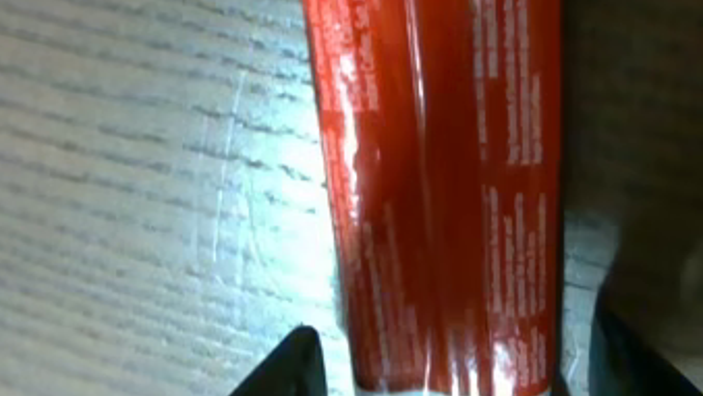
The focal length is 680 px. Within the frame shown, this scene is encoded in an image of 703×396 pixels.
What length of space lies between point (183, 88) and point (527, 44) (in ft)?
0.164

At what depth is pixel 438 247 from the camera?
0.269 ft

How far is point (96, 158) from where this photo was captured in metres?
0.108

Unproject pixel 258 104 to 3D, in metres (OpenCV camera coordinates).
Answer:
(-0.013, -0.013, 0.095)

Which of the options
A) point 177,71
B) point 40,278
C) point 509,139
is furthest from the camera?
point 40,278

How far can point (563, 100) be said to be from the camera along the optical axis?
3.21 inches

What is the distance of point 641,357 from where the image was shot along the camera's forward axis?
7.7 centimetres

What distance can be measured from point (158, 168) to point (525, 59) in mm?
59

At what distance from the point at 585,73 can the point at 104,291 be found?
0.281 feet

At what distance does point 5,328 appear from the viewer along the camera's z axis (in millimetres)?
131

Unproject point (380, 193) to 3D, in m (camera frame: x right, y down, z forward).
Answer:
(0.004, -0.001, 0.081)

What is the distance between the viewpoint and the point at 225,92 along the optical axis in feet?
0.314

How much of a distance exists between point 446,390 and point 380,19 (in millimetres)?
49

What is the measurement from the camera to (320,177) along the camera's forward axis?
9.7 cm

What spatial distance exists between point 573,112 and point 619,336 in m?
0.029

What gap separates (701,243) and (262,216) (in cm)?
6.2

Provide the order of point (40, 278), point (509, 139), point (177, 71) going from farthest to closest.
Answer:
point (40, 278), point (177, 71), point (509, 139)

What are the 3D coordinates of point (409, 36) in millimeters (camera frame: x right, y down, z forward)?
(6, -18, 73)

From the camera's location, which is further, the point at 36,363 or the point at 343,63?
the point at 36,363

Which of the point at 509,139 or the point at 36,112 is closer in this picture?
the point at 509,139

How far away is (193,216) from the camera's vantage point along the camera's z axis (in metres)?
0.107

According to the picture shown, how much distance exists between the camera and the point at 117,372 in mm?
127
